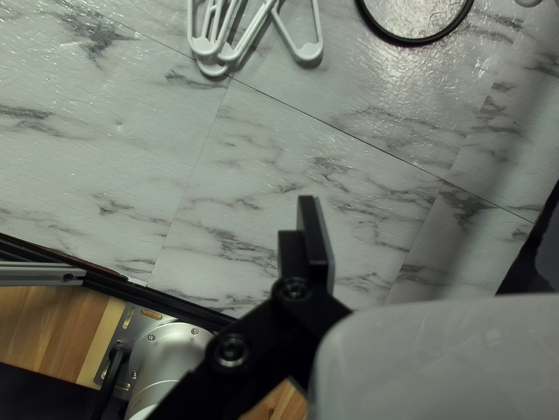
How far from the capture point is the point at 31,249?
1.579 feet

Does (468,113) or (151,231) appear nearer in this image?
(151,231)

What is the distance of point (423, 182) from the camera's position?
1.843 ft

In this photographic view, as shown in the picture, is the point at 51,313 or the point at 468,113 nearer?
the point at 51,313

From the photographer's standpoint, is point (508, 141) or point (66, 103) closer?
point (66, 103)

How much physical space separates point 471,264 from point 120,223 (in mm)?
483

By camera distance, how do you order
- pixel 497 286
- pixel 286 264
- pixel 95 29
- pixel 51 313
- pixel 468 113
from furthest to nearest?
pixel 497 286, pixel 468 113, pixel 51 313, pixel 95 29, pixel 286 264

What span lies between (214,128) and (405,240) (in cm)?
29.9

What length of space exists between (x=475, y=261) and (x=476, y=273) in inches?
0.74

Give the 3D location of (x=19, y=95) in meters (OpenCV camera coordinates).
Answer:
(-0.291, -0.128, 0.449)

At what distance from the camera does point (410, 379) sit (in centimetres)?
6.6

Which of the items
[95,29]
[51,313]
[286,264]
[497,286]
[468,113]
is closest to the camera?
[286,264]

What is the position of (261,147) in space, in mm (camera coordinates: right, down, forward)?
(-22, -78, 512)

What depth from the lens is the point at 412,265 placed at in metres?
0.584

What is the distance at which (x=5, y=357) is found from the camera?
0.505 metres

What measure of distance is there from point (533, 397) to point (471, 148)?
559 millimetres

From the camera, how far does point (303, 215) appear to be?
0.129 metres

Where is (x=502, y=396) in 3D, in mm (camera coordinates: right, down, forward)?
(33, 27, 62)

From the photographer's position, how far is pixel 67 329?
0.513 m

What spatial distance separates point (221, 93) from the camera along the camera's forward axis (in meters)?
0.490

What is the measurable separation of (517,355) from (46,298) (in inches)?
21.69

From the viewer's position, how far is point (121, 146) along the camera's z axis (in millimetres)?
480

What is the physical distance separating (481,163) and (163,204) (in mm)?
426
